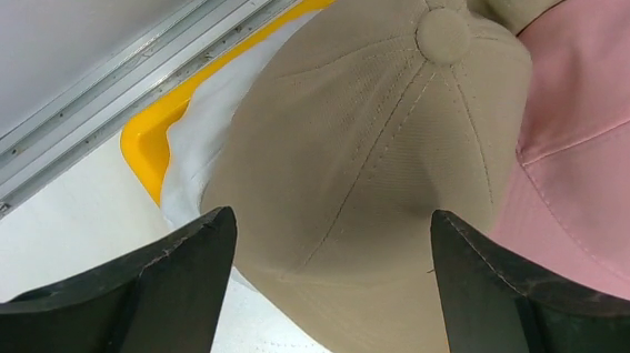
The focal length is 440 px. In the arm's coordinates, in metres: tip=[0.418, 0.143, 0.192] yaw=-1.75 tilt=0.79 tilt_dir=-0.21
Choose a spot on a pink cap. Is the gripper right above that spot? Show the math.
Pink cap: at (622, 155)
Where the gripper would land: (332, 207)
Gap right in the picture ≈ 0.121 m
Gap up in the picture ≈ 0.020 m
Picture right, in the arm's axes = (cos(yaw), sin(yaw)) = (cos(-1.75), sin(-1.75)) = (-0.178, -0.984)
Picture up, in the arm's axes = (-sin(yaw), cos(yaw)) = (0.984, -0.178)
Move = gap right × picture right + gap up × picture up = 0.121 × (-0.178, -0.984) + 0.020 × (0.984, -0.178) = (-0.002, -0.123) m
Goal = tip + move = (0.418, 0.143) + (-0.002, -0.123) = (0.416, 0.020) m
Distance to move = √((-0.002)² + (-0.123)²) = 0.123 m
Lined up (within 0.02 m)? 0.123 ≥ 0.02, so no
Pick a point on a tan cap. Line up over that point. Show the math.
Tan cap: at (378, 155)
Where the gripper would land: (332, 207)
Gap right in the picture ≈ 0.018 m
Gap up in the picture ≈ 0.020 m
Picture right, in the arm's axes = (cos(yaw), sin(yaw)) = (cos(-1.75), sin(-1.75)) = (-0.178, -0.984)
Picture up, in the arm's axes = (-sin(yaw), cos(yaw)) = (0.984, -0.178)
Move = gap right × picture right + gap up × picture up = 0.018 × (-0.178, -0.984) + 0.020 × (0.984, -0.178) = (0.016, -0.021) m
Goal = tip + move = (0.418, 0.143) + (0.016, -0.021) = (0.434, 0.122) m
Distance to move = √(0.016² + (-0.021)²) = 0.026 m
Already lined up (within 0.02 m)? 0.026 ≥ 0.02, so no
